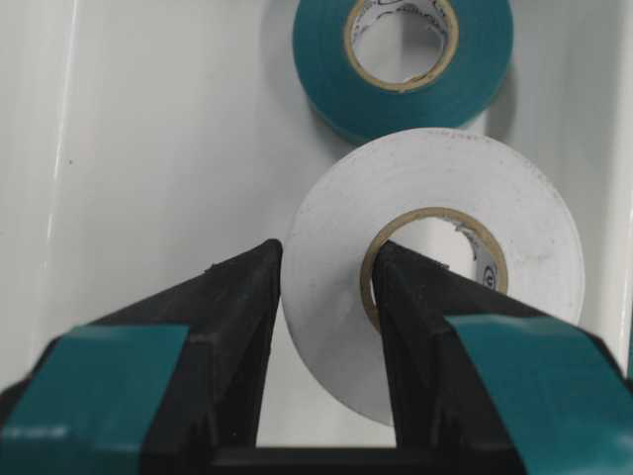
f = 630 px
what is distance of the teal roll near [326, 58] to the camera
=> ~8.4 in.
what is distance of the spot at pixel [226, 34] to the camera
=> ~9.1 in.
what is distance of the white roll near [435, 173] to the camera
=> ~6.0 in.
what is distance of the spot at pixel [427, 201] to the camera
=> ~6.0 in.
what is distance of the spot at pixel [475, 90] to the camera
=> ~8.1 in.
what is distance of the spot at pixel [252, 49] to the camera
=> ~9.0 in.
